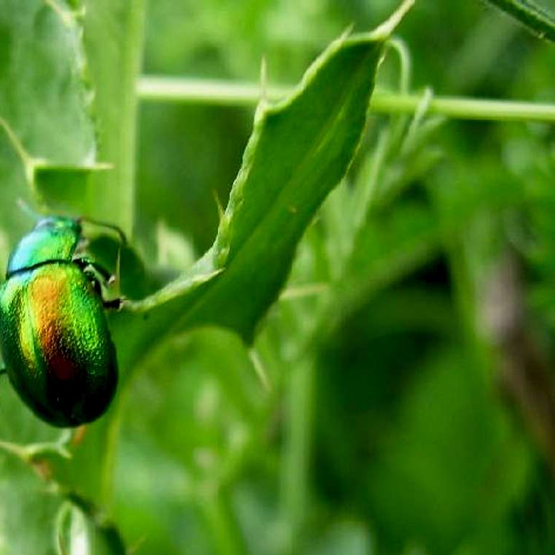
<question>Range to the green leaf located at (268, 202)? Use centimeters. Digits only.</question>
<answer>7.6</answer>
